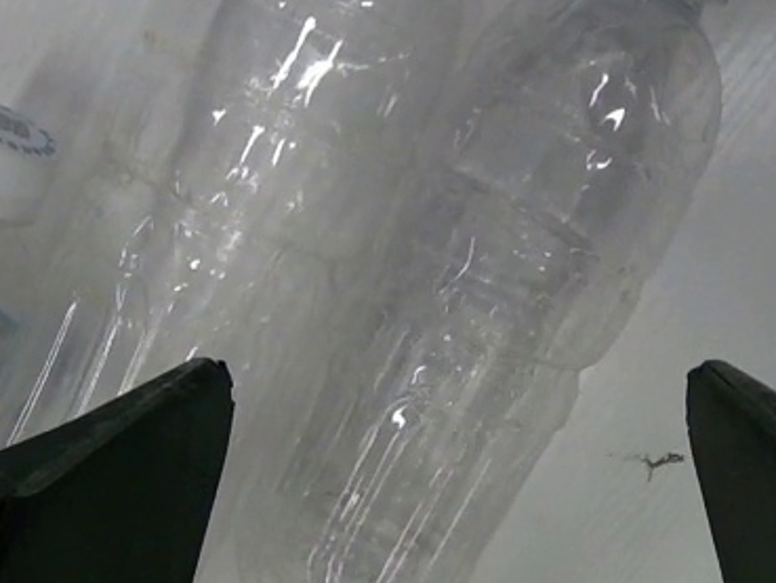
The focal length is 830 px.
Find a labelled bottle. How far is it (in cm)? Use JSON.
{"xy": [278, 83], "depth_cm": 18.8}
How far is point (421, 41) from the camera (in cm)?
20.9
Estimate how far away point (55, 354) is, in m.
0.213
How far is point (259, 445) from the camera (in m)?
0.241
